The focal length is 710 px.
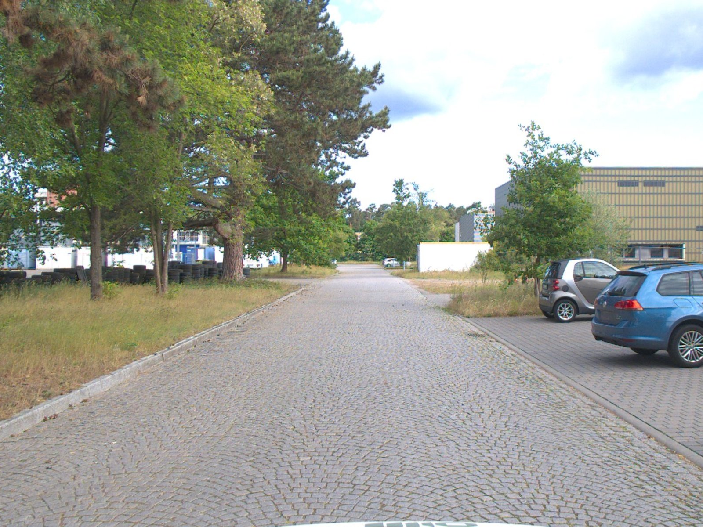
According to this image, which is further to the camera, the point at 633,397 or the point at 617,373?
the point at 617,373

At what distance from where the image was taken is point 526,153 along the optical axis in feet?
74.1

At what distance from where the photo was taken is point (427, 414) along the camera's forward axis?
709cm

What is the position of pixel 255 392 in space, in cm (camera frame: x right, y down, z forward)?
(-112, 145, 839)

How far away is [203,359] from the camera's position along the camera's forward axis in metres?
11.7

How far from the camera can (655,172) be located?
72472 mm

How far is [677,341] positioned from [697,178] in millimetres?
70171

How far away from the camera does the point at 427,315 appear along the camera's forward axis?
68.1ft

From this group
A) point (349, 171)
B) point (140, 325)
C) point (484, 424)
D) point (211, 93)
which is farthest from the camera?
point (349, 171)

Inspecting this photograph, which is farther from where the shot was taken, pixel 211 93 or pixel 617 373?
pixel 211 93

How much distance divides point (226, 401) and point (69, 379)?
7.03 feet

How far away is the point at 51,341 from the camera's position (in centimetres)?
1000

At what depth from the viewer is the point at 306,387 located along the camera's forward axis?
864cm

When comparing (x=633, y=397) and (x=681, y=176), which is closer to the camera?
(x=633, y=397)

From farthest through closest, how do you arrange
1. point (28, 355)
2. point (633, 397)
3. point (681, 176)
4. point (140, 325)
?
point (681, 176) > point (140, 325) > point (28, 355) > point (633, 397)

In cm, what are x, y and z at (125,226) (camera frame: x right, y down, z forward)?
(-863, -136, 2758)

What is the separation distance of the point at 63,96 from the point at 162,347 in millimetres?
4397

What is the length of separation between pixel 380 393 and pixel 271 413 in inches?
58.4

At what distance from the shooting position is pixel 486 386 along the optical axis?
8.91 metres

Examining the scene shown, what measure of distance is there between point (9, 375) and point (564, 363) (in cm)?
783

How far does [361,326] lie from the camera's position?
1662 cm

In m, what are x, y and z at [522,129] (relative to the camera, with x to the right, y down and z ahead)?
(5.42, -4.06, 22.30)

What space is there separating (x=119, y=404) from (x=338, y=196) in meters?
33.1
